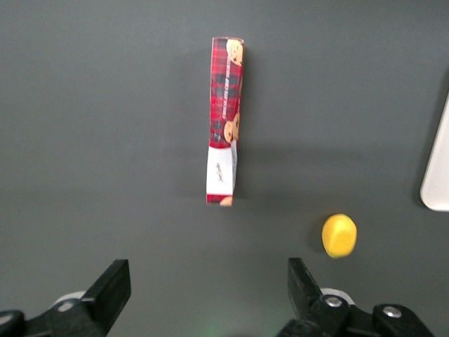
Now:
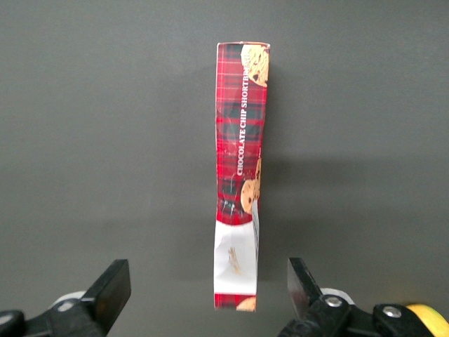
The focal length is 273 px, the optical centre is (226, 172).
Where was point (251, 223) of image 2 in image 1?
[230, 149]
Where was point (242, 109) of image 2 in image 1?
[226, 78]
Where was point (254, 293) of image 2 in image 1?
[231, 193]
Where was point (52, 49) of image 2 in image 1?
[98, 31]
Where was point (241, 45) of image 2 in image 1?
[227, 39]
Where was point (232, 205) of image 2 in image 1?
[219, 136]
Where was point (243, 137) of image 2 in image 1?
[226, 95]
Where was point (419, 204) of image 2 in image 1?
[342, 147]
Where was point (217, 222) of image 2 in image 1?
[210, 147]
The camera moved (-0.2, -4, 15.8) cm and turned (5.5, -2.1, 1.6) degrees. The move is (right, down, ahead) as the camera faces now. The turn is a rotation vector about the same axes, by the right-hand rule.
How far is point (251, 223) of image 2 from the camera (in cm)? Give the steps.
Same point in image 1: (230, 149)
Lens distortion: small
With the camera's turn undone = (230, 149) rotated by (-5.5, 2.1, -1.6) degrees = (240, 175)
Disparity in y = 175 - 223 = -48 px
Pixels from centre = 175 - 172 = 3 px
Depth = (focal length · move down - pixels from centre · move ahead) / disparity = (273 · (-4) - 3 · 15.8) / (-48) = (-1092 - 47.4) / (-48) = -1139.4 / (-48) = 23.7 cm
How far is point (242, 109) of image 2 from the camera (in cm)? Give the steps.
Same point in image 1: (226, 78)
Lens distortion: small
With the camera's turn undone = (226, 78) rotated by (-5.5, 2.1, -1.6) degrees = (234, 106)
Disparity in x = 234 - 242 = -8 px, too small to triangulate
Estimated depth ≈ 21.3 cm
